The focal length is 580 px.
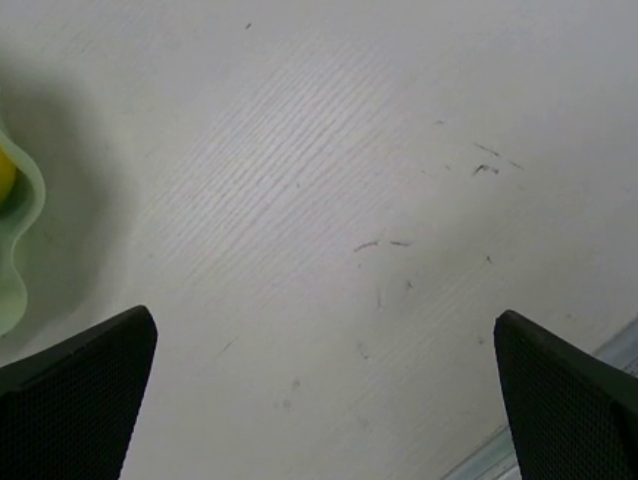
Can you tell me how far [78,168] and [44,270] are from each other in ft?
0.248

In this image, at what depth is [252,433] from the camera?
381 mm

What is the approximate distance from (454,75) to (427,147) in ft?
0.151

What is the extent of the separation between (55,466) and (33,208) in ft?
1.004

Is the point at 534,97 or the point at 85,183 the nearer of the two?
the point at 534,97

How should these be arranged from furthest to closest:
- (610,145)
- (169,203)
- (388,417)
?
(169,203)
(388,417)
(610,145)

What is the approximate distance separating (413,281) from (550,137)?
0.388 feet

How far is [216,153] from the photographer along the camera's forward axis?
1.250ft

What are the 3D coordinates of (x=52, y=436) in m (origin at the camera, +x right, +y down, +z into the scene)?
(-0.047, 0.035, 0.102)

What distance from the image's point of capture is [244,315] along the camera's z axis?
1.247 ft

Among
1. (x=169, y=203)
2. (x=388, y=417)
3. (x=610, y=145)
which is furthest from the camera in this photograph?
(x=169, y=203)

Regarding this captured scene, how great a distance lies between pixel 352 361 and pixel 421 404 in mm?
51

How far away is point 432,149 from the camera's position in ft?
1.151

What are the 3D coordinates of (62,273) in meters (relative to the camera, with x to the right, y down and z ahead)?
(-0.178, 0.023, 0.408)

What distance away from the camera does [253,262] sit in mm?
378

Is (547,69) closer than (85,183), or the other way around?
(547,69)

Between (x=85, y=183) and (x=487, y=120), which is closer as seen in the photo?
(x=487, y=120)

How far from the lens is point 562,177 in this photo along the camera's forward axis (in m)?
0.334

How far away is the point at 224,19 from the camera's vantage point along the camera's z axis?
1.238 ft

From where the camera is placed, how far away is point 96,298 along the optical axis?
1.324 ft

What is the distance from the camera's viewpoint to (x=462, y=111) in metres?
0.346

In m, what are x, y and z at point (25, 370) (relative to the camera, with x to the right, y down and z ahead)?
(-0.052, 0.023, 0.103)

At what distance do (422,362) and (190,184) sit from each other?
19.0 centimetres
